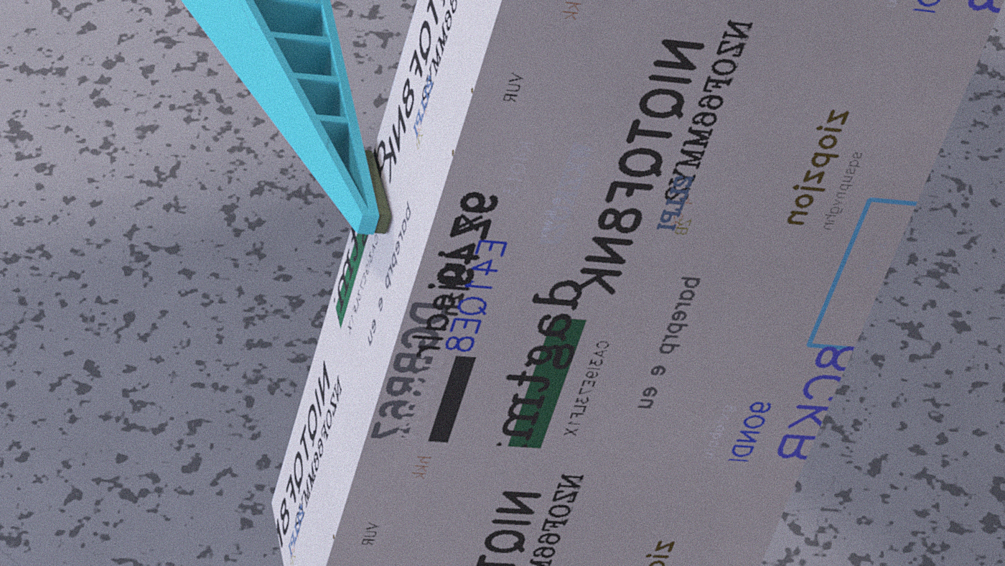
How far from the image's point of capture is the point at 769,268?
517 mm

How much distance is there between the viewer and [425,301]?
0.506m

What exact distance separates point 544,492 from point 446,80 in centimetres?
8.8

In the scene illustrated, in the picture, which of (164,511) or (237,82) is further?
(237,82)

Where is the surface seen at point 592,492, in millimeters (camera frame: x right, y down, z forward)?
(16, 38, 544)

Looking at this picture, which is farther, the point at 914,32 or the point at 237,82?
the point at 237,82

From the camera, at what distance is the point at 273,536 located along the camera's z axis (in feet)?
2.357

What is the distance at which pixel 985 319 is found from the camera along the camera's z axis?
2.513 ft

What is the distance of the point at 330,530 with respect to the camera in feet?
1.777

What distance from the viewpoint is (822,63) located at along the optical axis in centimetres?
49.0

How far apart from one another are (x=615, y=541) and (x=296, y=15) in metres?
0.115

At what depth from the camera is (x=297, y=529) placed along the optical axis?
564 millimetres

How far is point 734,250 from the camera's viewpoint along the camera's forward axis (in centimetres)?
51.2

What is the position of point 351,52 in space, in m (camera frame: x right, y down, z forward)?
(-0.042, -0.065, 0.834)

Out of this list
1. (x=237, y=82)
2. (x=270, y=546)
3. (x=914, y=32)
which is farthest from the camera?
(x=237, y=82)

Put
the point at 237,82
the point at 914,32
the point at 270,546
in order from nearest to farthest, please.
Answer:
1. the point at 914,32
2. the point at 270,546
3. the point at 237,82

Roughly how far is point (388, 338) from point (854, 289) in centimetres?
8.3

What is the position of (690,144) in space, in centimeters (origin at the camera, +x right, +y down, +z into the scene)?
(3.1, -2.3, 49.5)

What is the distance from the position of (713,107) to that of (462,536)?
102mm

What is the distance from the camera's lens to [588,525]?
0.549m

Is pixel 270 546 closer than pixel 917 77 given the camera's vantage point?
No

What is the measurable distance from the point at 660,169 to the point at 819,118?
0.091 feet
